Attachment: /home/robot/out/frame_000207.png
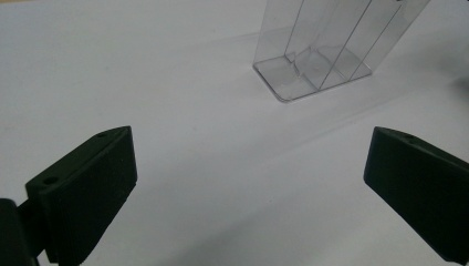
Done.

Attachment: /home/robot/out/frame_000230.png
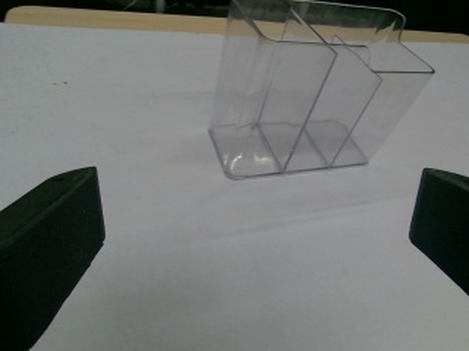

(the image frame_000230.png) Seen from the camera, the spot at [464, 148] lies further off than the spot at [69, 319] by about 16.2 cm.
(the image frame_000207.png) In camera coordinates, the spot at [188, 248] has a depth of 14.2 cm.
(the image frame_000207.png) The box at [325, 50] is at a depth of 18.6 cm.
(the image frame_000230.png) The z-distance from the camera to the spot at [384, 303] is 18.3 cm.
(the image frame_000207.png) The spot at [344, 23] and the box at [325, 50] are 2.2 cm apart.
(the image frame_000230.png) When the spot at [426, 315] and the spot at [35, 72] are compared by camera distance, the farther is the spot at [35, 72].
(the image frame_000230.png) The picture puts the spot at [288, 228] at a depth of 20.6 cm.
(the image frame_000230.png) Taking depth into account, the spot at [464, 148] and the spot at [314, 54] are 23.7 cm apart.
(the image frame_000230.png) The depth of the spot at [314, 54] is 16.4 cm.
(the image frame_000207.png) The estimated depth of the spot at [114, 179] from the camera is 7.6 cm.
